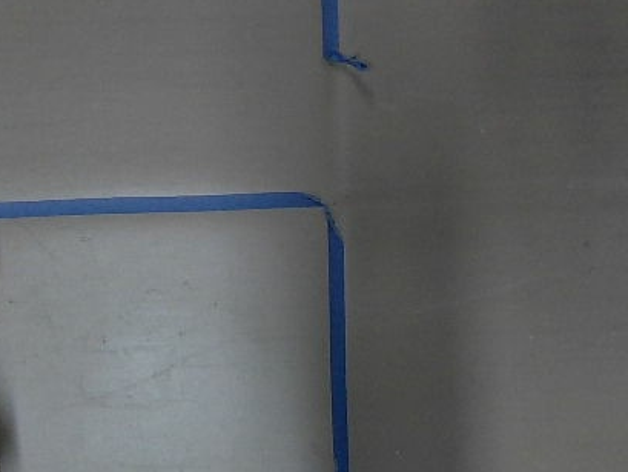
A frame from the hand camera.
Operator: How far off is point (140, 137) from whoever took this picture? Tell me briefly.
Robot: Its depth is about 17.5in.
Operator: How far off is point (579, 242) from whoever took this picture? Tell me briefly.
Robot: Its depth is about 18.1in.
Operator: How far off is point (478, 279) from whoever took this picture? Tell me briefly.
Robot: Its depth is about 18.1in.
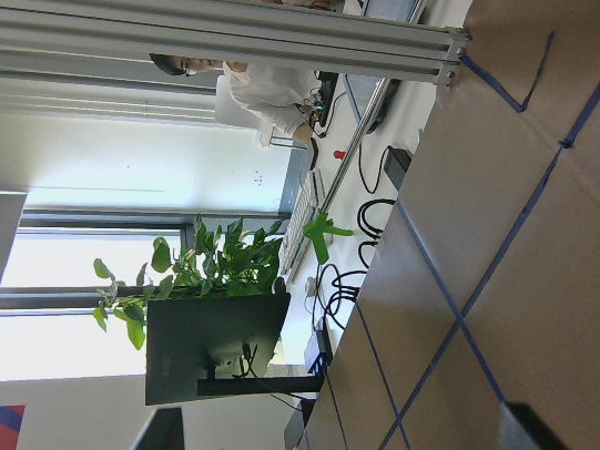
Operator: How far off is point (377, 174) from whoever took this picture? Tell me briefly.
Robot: Its depth is about 41.4in.
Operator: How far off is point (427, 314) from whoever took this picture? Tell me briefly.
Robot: Its depth is about 28.0in.
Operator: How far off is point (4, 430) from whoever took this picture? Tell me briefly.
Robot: Its depth is about 94.6in.
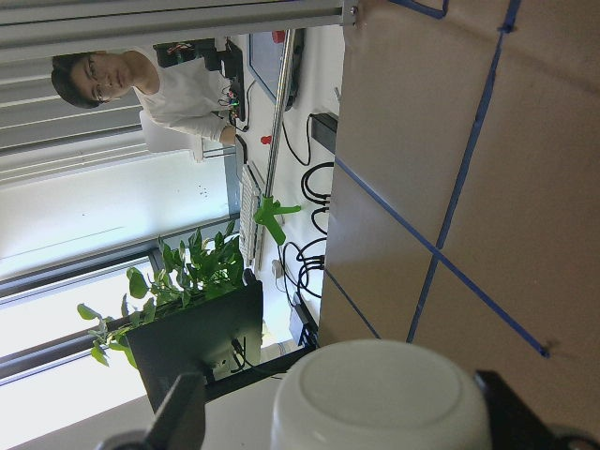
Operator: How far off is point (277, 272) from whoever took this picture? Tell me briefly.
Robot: Its depth is about 51.5in.
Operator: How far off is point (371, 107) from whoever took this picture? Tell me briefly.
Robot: Its depth is about 22.0in.
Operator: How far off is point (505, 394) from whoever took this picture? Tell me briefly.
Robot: Its depth is about 5.0in.
